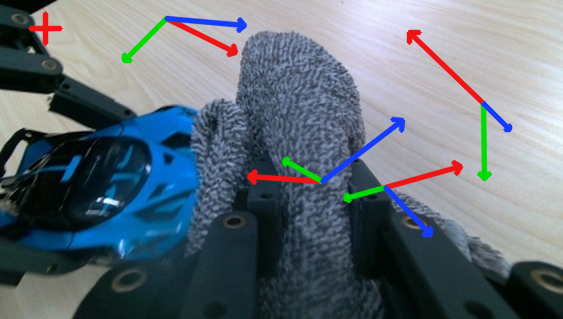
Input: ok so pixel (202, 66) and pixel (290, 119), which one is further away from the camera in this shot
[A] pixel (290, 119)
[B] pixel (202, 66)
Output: B
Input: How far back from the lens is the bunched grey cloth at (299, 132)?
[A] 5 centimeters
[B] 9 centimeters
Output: B
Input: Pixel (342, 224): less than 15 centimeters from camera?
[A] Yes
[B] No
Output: A
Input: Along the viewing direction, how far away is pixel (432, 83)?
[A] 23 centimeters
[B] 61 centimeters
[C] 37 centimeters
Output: A
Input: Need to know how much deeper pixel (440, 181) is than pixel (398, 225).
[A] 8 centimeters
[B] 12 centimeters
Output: B
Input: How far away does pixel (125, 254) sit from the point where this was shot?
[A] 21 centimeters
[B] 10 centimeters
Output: B
